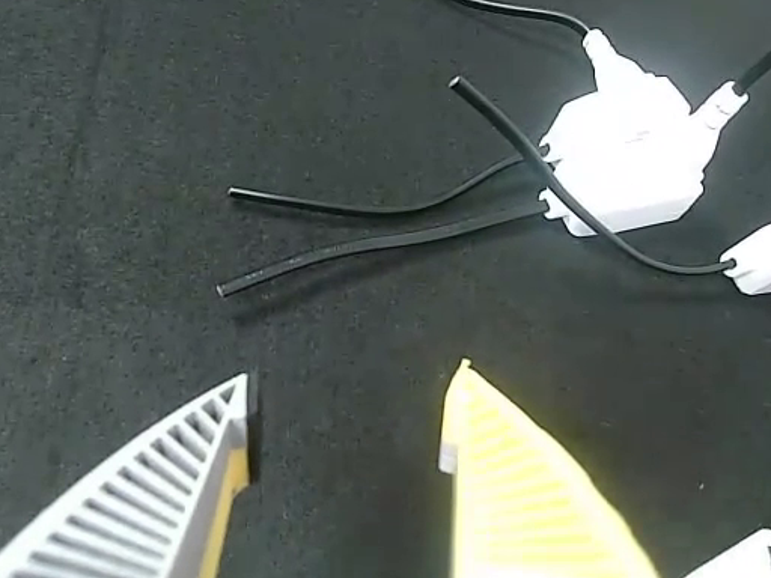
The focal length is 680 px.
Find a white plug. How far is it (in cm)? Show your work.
Location: (759, 258)
Edges: (754, 232), (754, 294)
Size in the image = 294 - 232 = 62 px
Real size ≈ 2.3 cm
Depth = focal length * real size / size in the image = 680 * 2.3 / 62 = 25.2 cm
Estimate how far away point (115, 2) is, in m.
0.311
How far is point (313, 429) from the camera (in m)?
0.222
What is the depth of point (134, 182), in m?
0.263
